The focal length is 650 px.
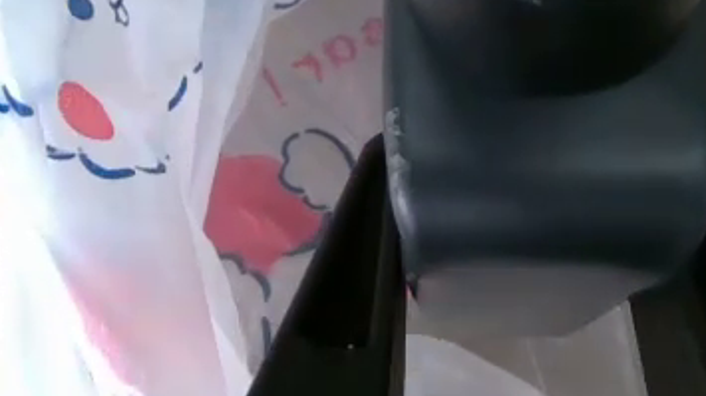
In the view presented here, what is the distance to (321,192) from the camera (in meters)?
0.181

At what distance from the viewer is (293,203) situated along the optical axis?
180 mm

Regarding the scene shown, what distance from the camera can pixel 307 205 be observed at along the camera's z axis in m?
0.180

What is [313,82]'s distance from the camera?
18.5cm

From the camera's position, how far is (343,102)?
7.23 inches

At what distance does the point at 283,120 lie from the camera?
0.186 m
